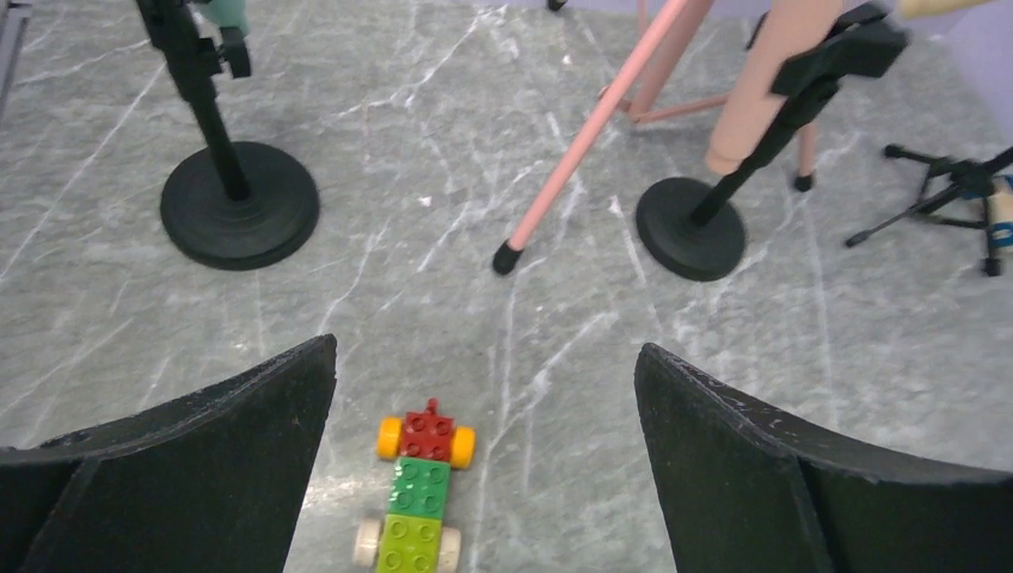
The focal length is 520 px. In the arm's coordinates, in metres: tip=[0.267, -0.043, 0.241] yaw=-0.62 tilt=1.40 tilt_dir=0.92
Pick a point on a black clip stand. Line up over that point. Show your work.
Black clip stand: pixel (240, 197)
Spot straight below the gripper: (436, 466)
Offset right in the picture ≈ -0.163 m
Offset up in the picture ≈ 0.192 m
Picture right, in the arm's axes = (cos(yaw), sin(yaw)) = (cos(-0.62), sin(-0.62)) = (0.814, -0.581)
Picture up, in the arm's axes = (-sin(yaw), cos(yaw)) = (0.581, 0.814)
Move = offset right × picture right + offset up × picture up = -0.163 × (0.814, -0.581) + 0.192 × (0.581, 0.814) = (-0.021, 0.251) m
Goal = tip + move = (0.267, -0.043) + (-0.021, 0.251) = (0.246, 0.208) m
Distance to move = √((-0.021)² + 0.251²) = 0.252 m
Lined up before moving (within 0.02 m)? 0.252 ≥ 0.02, so no
